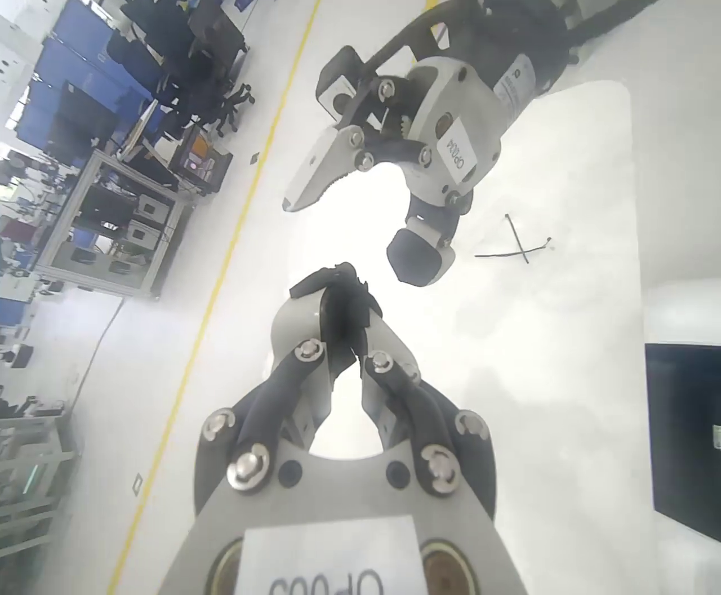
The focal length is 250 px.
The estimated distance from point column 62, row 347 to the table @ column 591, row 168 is 6.42 meters.
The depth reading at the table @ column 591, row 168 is 0.34 meters.
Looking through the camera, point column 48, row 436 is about 2.85 meters away.
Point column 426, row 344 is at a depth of 0.39 meters.
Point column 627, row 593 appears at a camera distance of 0.23 meters.
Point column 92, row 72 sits 2.97 meters from the camera.
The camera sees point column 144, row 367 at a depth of 2.50 meters.
